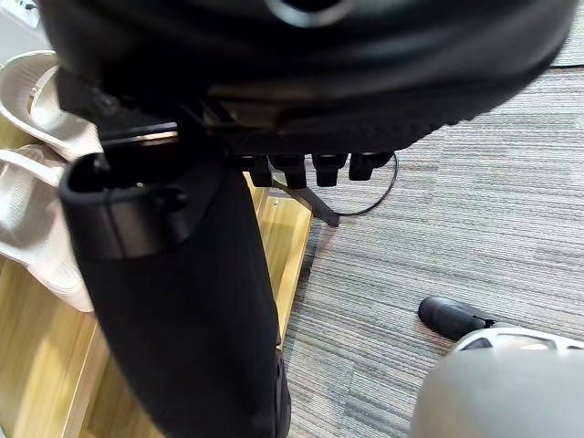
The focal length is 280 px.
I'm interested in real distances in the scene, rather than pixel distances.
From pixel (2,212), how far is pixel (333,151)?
12 in
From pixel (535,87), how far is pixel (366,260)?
18 in
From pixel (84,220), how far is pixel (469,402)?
8 in
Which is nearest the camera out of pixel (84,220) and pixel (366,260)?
pixel (84,220)
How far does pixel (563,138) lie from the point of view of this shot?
19 in
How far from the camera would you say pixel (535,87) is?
21 in
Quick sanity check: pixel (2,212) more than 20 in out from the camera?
nope
